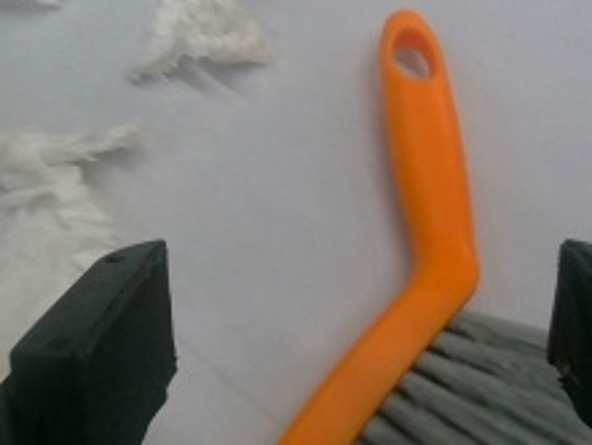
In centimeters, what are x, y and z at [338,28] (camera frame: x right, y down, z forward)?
(1.7, -7.6, 23.1)

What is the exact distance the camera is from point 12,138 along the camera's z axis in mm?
207

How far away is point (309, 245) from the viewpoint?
192mm

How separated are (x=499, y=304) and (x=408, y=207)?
1.66 inches

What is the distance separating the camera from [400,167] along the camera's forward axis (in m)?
0.194

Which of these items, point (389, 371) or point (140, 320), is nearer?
point (140, 320)

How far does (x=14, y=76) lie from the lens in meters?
0.222

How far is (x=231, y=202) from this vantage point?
198mm

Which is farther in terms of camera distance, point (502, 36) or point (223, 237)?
point (502, 36)

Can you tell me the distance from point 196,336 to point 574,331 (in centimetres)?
11.8

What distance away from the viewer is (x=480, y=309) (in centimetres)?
18.2

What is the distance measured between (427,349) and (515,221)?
0.191ft

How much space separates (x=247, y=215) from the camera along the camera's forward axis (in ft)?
0.644

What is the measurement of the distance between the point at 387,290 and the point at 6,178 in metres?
0.133

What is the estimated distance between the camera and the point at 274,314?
7.17 inches

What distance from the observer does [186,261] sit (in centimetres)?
18.9

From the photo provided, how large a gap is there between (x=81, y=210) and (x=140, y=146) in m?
0.033

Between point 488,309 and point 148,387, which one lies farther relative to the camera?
point 488,309

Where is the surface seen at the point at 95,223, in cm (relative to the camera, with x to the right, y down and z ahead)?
(-6.4, 0.1, 18.6)

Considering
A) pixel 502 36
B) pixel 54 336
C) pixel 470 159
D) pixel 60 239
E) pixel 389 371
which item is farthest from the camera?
pixel 502 36

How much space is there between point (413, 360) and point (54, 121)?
150mm

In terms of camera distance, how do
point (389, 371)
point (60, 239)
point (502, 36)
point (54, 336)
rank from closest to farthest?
point (54, 336) → point (389, 371) → point (60, 239) → point (502, 36)

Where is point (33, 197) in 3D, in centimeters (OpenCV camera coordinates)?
(-8.7, -0.8, 19.4)
